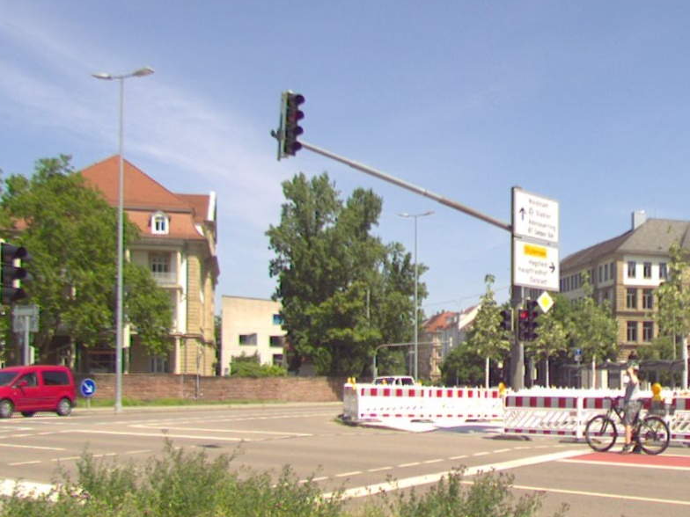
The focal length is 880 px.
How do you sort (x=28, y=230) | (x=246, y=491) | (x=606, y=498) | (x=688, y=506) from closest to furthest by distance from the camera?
(x=246, y=491) < (x=688, y=506) < (x=606, y=498) < (x=28, y=230)

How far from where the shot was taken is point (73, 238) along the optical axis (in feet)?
236

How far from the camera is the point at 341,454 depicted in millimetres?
16753

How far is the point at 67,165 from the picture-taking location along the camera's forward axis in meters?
75.7

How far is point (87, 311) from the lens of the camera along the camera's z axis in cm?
7153

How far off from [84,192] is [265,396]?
21664mm

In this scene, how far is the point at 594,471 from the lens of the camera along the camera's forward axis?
12.8m

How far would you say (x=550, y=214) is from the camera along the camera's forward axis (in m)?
23.0

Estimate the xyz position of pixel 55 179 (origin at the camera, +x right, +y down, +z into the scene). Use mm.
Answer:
(-22141, -5714, 75613)

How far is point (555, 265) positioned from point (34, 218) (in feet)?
197

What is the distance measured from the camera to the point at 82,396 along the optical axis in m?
32.9

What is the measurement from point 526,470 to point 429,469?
1549 mm

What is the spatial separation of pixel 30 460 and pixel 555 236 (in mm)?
13196

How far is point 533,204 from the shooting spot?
22514 millimetres

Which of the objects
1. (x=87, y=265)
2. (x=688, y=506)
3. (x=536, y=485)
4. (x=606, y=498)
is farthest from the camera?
(x=87, y=265)

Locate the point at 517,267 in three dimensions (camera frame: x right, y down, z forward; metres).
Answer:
(4.33, 0.21, 21.72)

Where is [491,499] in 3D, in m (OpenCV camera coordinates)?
(1.76, 2.83, 10.28)

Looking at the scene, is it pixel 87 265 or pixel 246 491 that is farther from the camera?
pixel 87 265

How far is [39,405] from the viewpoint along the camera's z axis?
108ft

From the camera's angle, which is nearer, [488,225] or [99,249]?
[488,225]

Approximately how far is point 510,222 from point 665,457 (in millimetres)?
8218

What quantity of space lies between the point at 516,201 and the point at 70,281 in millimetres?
56002
